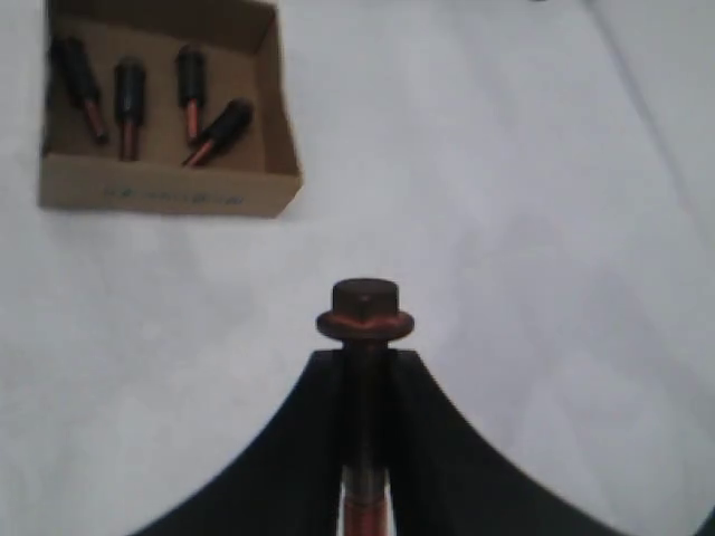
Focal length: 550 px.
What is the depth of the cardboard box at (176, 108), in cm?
36.5
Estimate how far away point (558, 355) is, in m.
0.538
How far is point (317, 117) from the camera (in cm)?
51.1
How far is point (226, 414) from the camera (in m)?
0.351
